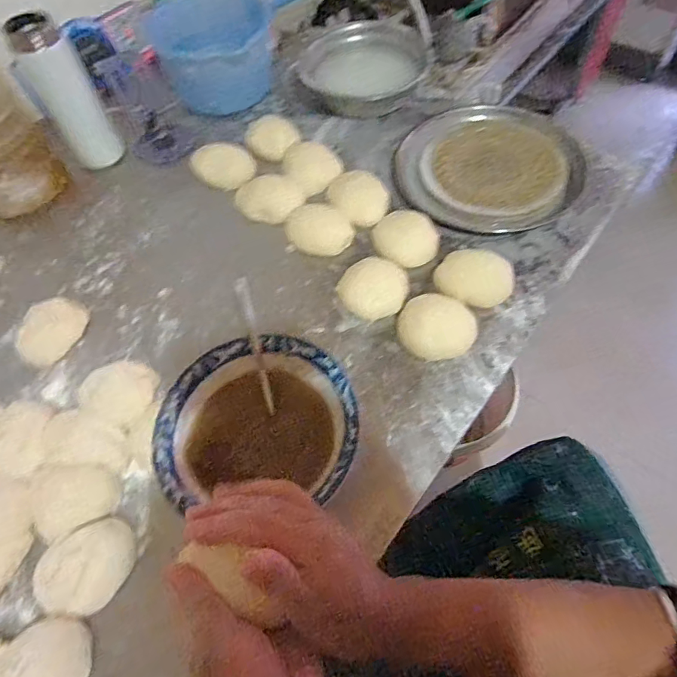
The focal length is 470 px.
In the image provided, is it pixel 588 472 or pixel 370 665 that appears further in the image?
pixel 588 472

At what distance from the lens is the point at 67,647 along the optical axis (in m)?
0.37

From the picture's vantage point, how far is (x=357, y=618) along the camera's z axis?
0.30 m

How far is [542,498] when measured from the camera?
1.791 ft

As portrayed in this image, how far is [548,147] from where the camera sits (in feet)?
1.96

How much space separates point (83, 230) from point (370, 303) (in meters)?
0.39

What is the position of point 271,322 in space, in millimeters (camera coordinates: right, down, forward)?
(-72, -18, 514)

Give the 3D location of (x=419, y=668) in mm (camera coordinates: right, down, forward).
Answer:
(52, 207, 298)

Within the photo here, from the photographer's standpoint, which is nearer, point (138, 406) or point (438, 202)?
point (138, 406)

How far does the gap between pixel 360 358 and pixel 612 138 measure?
6.433 feet

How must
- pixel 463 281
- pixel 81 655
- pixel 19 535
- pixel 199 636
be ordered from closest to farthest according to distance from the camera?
pixel 199 636 < pixel 81 655 < pixel 19 535 < pixel 463 281

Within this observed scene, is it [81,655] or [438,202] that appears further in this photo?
[438,202]

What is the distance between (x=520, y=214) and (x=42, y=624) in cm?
61.0

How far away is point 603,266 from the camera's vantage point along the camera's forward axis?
224.3 centimetres

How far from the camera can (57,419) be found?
0.45 meters

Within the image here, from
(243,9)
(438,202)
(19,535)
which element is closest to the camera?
(19,535)

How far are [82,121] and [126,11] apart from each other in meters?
0.28

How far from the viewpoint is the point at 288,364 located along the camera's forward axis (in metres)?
0.45

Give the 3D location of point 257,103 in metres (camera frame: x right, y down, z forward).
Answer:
(-0.125, -0.367, 0.730)

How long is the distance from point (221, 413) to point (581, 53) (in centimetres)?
195.1

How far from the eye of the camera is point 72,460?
436 millimetres

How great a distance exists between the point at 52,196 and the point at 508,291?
0.61m

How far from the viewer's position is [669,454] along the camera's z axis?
4.992 feet
